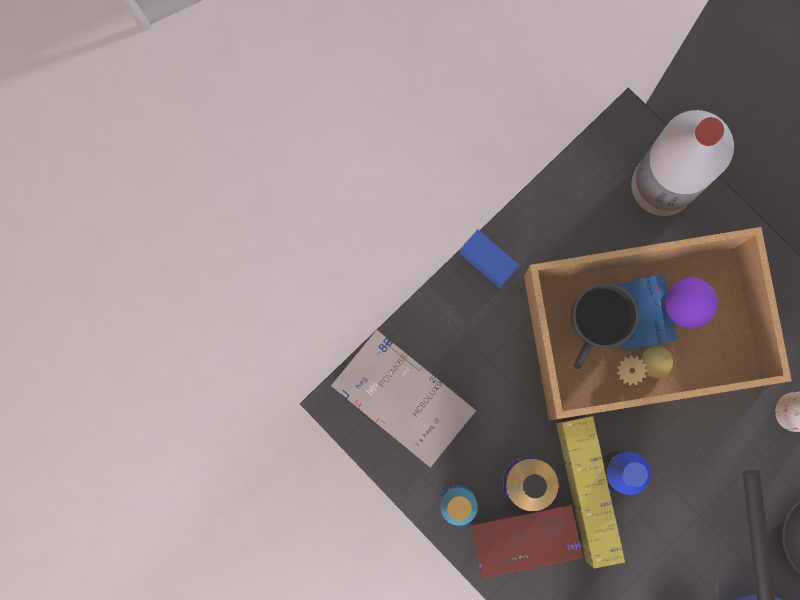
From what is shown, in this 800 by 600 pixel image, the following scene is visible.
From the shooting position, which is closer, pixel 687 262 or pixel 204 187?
pixel 687 262

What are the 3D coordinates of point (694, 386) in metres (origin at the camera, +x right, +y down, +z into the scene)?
(0.400, 0.118, 1.710)

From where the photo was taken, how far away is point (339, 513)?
7.728 feet

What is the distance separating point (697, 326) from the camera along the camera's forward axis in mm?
1637

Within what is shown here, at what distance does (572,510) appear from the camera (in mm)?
1629

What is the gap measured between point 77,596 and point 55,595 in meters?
0.042

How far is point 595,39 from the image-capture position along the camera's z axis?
96.04 inches

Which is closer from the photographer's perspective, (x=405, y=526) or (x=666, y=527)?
(x=666, y=527)

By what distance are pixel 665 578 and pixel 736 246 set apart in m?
0.458

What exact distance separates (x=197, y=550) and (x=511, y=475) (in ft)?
3.110

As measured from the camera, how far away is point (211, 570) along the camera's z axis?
2352mm

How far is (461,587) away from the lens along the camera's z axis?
2333 millimetres

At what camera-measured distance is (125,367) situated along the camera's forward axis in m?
2.399

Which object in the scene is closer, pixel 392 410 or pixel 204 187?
pixel 392 410

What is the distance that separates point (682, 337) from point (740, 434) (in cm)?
15.2

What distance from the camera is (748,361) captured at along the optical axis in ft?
5.614

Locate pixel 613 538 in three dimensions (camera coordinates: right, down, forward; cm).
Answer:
(27.2, 30.4, 160.5)
